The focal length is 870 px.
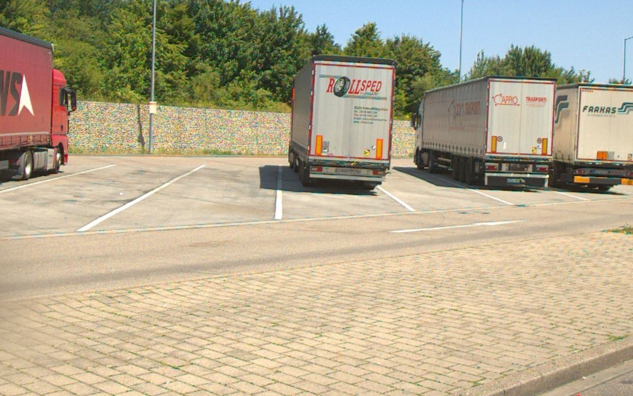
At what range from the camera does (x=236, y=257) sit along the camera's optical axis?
11855 mm

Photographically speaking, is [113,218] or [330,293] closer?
[330,293]

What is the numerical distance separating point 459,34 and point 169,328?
213 ft

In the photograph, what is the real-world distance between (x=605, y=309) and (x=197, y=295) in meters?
3.74

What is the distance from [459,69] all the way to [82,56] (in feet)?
105

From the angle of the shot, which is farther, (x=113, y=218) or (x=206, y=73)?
(x=206, y=73)

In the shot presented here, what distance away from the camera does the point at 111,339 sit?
20.6 ft

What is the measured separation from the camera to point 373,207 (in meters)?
22.8

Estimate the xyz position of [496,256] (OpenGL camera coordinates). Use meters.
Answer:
(2.39, -0.74, -11.71)

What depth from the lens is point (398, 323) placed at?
23.7 ft

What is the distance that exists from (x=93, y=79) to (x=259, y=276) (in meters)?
41.3

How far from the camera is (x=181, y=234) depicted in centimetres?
1512

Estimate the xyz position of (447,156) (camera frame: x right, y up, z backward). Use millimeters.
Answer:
(6204, 1888, -41587)

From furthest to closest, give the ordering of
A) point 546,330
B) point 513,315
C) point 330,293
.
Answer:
point 330,293 → point 513,315 → point 546,330

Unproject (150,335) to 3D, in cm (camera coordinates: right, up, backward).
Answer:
(-122, -96, -643)

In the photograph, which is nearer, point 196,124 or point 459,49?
point 196,124

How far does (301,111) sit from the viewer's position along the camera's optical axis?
32.5 m

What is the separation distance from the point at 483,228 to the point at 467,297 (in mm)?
8745

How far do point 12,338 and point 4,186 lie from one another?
725 inches

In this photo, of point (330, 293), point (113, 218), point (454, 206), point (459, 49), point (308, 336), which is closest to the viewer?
point (308, 336)

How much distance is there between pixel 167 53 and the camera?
174 ft

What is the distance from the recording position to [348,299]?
8137 mm

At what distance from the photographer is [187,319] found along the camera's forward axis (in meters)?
7.13
